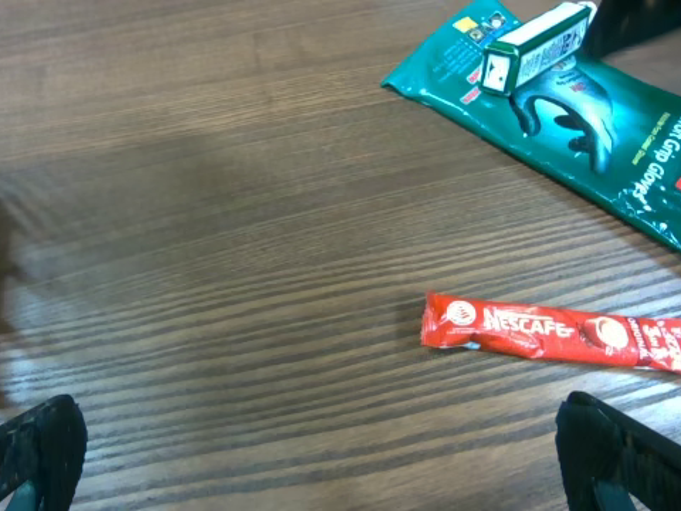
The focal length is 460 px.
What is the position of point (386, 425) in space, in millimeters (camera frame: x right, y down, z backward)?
(23, 84, -230)

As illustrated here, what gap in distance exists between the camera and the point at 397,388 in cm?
23.9

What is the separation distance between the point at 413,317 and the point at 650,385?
0.129 meters

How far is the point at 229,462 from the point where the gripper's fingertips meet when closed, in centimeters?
14.6

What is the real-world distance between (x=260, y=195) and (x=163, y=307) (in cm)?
9.2

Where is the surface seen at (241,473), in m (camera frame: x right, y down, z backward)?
(-0.047, 0.103, -0.215)

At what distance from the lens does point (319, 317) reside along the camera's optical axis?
256mm

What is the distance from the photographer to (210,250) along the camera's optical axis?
27.2 centimetres

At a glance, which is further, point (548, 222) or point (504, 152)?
point (504, 152)

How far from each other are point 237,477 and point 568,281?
0.212 m

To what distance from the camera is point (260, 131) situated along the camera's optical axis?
0.321 meters

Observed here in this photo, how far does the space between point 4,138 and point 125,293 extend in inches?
6.19

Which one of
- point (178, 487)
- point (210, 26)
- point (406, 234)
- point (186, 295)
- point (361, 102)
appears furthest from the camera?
point (210, 26)

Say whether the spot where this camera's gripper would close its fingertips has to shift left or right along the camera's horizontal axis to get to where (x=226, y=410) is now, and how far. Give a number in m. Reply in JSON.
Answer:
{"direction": "left", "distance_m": 0.053}

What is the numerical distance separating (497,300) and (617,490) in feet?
0.648

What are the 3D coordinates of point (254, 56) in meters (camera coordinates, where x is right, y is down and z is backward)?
(-0.068, -0.157, -0.359)

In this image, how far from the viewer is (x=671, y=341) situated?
0.828ft

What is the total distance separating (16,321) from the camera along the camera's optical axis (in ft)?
0.799

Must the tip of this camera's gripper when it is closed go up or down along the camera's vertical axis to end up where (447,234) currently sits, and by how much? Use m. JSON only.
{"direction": "up", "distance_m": 0.047}

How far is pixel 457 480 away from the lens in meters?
0.220

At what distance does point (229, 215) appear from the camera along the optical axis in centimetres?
28.5

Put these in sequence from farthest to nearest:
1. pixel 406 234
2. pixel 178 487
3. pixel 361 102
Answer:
pixel 361 102, pixel 406 234, pixel 178 487

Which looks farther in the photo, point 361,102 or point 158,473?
point 361,102

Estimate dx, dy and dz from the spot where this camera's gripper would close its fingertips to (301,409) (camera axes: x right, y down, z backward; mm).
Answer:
(-16, 44, -136)

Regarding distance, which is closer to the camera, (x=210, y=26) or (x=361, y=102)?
(x=361, y=102)

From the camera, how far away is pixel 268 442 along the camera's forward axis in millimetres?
223

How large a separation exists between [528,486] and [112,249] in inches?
10.10
